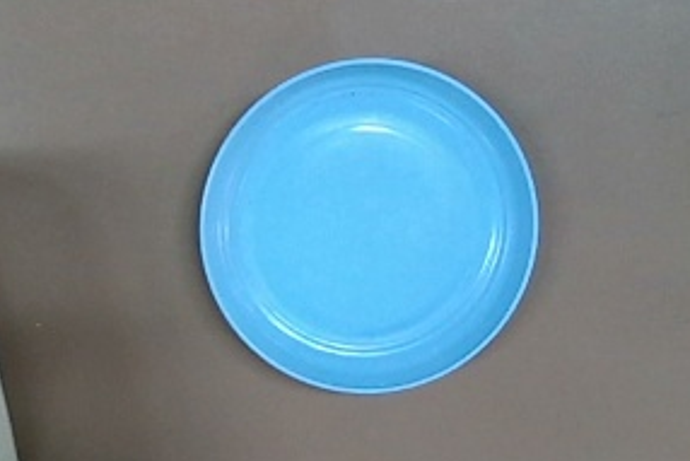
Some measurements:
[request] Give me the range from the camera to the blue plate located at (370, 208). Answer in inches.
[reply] 22.2 inches
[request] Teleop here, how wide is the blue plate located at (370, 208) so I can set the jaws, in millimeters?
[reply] 199 millimeters
